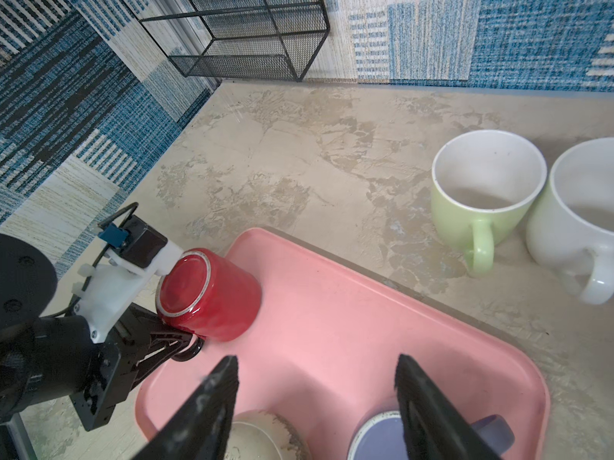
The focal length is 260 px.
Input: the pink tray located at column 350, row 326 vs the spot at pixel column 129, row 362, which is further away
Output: the pink tray located at column 350, row 326
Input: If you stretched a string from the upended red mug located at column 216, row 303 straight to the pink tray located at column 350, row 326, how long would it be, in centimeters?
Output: about 14.8 cm
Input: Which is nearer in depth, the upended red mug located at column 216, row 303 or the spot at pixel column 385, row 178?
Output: the upended red mug located at column 216, row 303
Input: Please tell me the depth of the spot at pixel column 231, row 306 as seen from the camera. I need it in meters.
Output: about 0.297 m
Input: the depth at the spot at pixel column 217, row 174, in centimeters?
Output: about 50.9 cm
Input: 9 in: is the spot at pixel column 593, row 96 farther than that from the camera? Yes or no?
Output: yes
